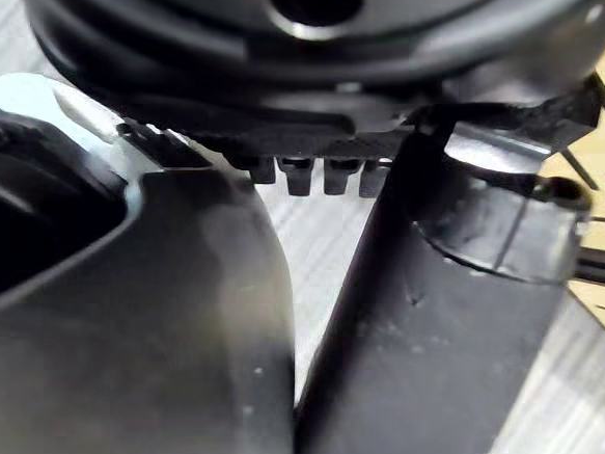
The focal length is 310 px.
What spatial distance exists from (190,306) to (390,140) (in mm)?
65

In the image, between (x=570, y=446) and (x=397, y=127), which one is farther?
(x=570, y=446)

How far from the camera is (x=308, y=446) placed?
71 mm

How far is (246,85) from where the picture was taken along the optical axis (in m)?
0.05

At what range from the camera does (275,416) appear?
0.07 m

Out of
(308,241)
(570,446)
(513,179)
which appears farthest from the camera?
(570,446)

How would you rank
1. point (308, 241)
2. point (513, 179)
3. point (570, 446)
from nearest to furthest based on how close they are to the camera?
point (513, 179), point (308, 241), point (570, 446)

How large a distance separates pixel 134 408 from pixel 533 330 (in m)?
0.08

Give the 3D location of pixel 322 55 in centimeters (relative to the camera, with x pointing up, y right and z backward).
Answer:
(2.5, 0.3, -4.7)

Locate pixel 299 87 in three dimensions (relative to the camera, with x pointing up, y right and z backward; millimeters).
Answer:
(23, -1, -52)

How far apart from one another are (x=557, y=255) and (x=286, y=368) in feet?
0.21

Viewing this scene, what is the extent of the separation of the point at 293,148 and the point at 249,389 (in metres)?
0.06

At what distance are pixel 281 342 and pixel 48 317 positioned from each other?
50 mm

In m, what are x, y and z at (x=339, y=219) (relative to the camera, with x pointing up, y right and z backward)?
(0.014, 0.076, -0.633)

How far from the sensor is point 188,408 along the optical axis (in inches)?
2.41

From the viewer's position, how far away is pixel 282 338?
3.22 inches

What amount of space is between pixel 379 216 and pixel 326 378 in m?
0.04

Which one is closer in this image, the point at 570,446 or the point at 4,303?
the point at 4,303

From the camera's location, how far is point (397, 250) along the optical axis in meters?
0.06

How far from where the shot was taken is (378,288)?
6.2cm

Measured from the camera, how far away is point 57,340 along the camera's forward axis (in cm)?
6.3

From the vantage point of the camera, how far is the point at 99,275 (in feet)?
0.22

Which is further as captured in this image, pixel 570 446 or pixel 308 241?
pixel 570 446
